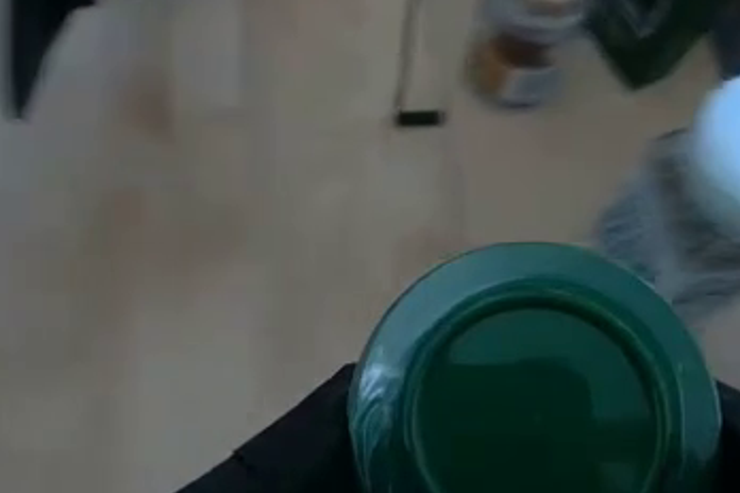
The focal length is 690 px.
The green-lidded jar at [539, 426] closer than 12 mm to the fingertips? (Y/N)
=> N
